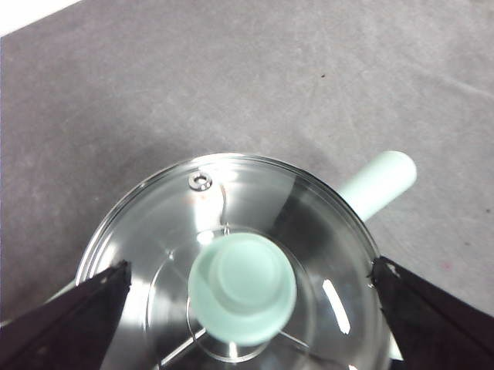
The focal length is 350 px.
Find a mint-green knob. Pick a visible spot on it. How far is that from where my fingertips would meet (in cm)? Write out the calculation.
Where the fingertips would meet: at (255, 269), depth ≈ 12.3 cm
Mint-green knob: at (243, 287), depth ≈ 13.9 cm
Ahead = object depth − fingertip depth = 13.9 − 12.3 = 1.6 cm
Right of the fingertips ≈ -0.5 cm
Down from the fingertips ≈ 1.1 cm
Straight-line distance = √(ahead² + right² + down²) = √(1.6² + (-0.5)² + 1.1²) = 2.0 cm
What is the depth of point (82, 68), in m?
0.408
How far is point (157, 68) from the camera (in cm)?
42.1
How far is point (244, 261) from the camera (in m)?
0.142
